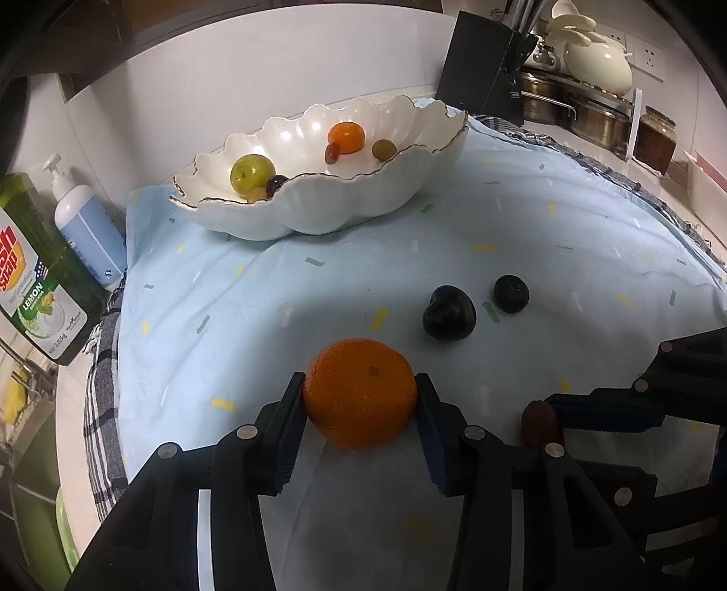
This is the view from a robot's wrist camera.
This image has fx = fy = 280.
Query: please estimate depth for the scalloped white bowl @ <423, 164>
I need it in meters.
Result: 0.15 meters
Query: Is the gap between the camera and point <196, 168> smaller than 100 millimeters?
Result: No
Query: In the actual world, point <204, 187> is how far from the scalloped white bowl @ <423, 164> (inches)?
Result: 9 inches
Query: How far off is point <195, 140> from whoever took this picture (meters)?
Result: 0.26 meters
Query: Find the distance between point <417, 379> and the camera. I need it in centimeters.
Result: 11 centimeters
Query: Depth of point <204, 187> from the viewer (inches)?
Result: 9 inches
